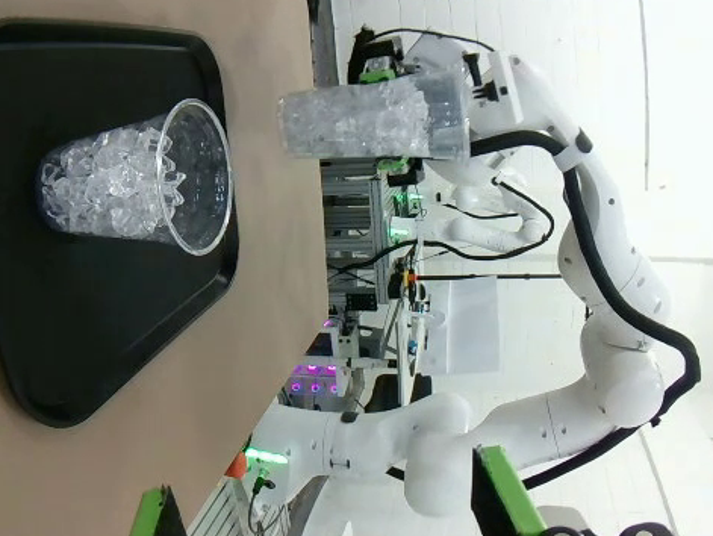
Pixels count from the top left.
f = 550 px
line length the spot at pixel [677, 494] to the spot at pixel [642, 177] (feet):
7.3
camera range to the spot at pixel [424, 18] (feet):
11.8
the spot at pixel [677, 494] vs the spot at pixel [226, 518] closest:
spot at pixel [226, 518]
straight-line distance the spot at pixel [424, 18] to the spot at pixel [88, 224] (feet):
12.4
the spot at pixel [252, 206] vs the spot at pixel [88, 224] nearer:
spot at pixel [88, 224]
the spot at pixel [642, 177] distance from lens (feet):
11.9
